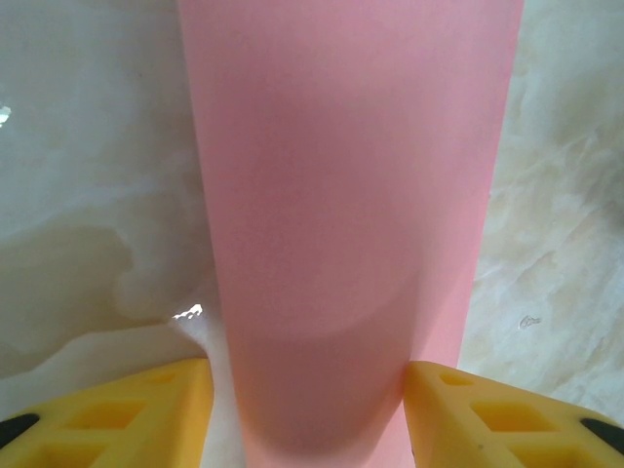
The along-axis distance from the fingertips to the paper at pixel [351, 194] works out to 7 mm.
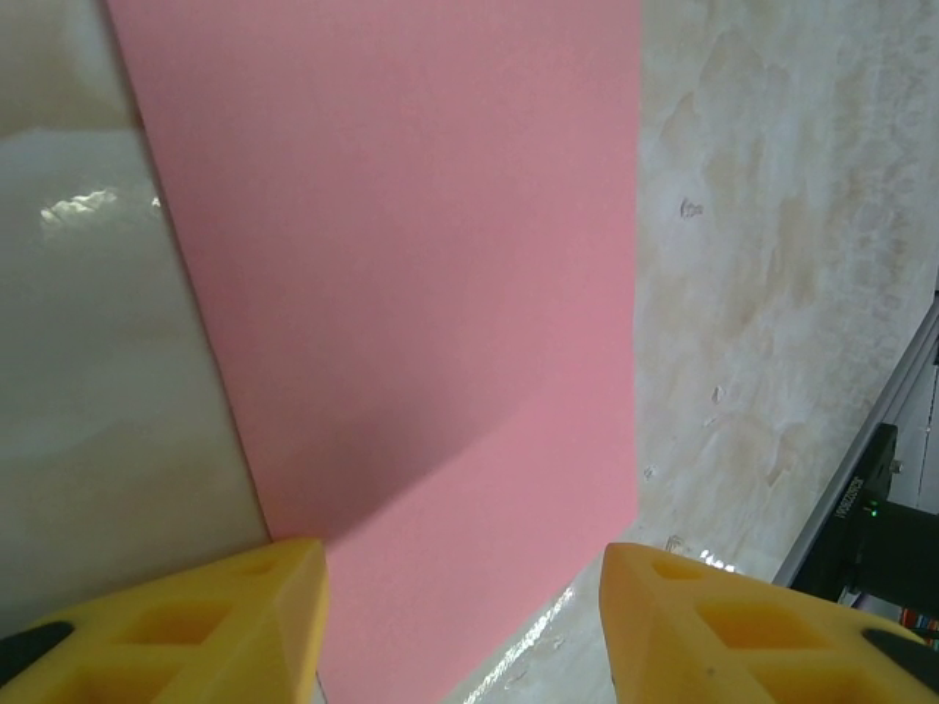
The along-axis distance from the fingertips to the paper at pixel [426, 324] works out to 27 mm.
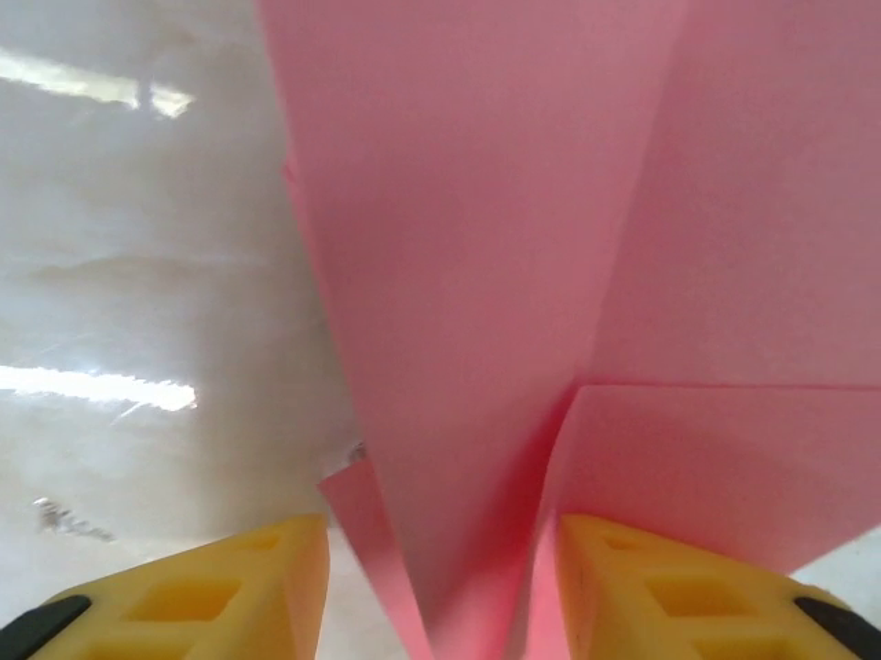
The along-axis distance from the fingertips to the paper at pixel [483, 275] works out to 7 mm.
